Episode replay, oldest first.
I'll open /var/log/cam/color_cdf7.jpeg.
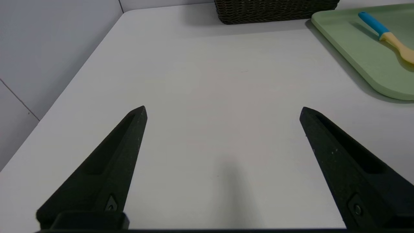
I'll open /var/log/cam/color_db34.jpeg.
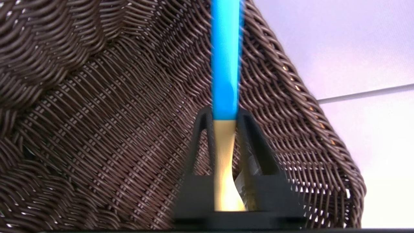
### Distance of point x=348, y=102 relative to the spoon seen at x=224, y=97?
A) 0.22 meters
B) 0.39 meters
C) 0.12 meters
B

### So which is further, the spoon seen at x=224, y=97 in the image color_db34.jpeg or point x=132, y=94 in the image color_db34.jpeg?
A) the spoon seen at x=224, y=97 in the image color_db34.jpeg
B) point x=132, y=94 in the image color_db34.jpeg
B

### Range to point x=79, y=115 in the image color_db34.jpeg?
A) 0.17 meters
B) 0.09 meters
A

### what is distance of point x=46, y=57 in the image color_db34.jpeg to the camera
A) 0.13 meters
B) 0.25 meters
A

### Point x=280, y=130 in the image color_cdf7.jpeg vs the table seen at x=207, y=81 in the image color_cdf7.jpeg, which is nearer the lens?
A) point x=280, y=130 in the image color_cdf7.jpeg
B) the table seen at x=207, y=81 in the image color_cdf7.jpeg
A

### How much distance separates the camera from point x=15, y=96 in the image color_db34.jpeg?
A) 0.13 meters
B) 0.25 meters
A

